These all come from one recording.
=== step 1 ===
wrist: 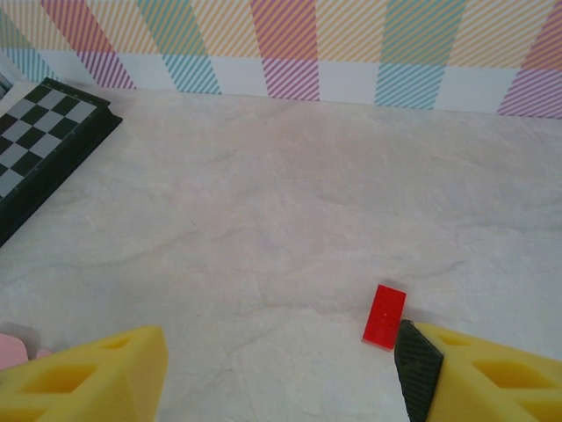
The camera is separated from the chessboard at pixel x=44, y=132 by 56.5 cm.
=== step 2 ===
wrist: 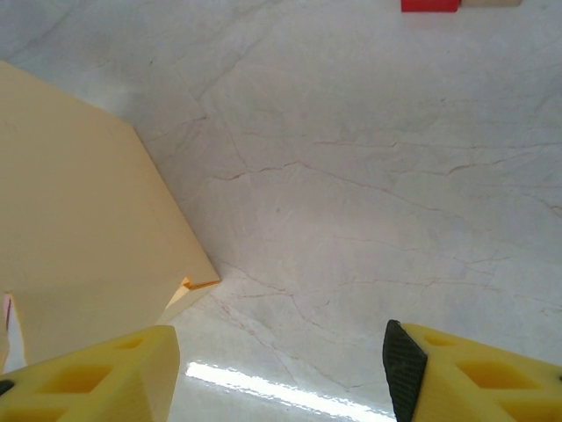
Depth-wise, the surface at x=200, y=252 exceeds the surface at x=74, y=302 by 10.8 cm.
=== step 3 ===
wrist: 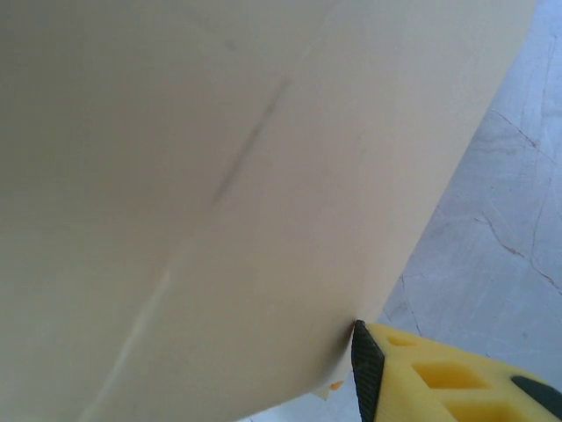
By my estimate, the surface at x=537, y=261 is 16.5 cm from the camera.
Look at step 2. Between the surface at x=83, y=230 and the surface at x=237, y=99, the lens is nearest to the surface at x=83, y=230.
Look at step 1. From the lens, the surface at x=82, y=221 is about 51.5 cm away.
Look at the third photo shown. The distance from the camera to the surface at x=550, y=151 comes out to 17.0 cm.
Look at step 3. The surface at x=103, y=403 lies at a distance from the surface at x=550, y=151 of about 20.9 cm.
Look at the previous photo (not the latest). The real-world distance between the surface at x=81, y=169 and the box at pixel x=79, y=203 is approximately 2.8 cm.
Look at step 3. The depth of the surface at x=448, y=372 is 7.0 cm.
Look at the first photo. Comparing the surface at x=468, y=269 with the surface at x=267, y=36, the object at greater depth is the surface at x=267, y=36.
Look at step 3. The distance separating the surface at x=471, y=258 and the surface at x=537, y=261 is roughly 3.4 cm.
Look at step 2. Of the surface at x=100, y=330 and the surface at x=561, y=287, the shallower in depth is the surface at x=100, y=330.
